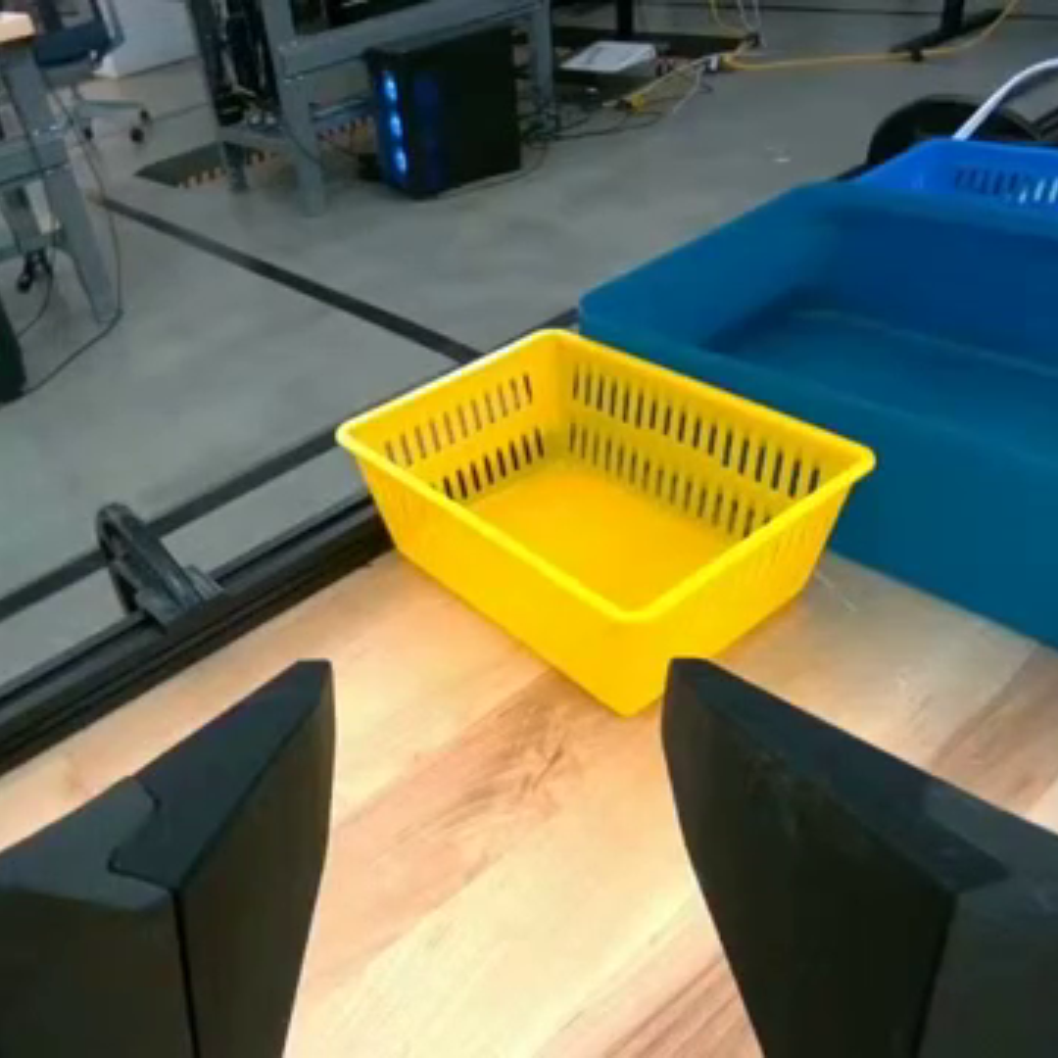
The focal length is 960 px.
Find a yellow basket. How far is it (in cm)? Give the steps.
Location: (601, 495)
Opposite edges: (456, 370), (778, 607)
Size in pixels = sqrt((778 - 456)^2 + (607 - 370)^2) = 400 px
Real size: about 14.9 cm
Depth = focal length * real size / size in pixels = 960 * 14.9 / 400 = 35.8 cm
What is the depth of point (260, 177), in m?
3.89
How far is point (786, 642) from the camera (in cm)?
31.5
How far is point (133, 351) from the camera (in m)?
2.68
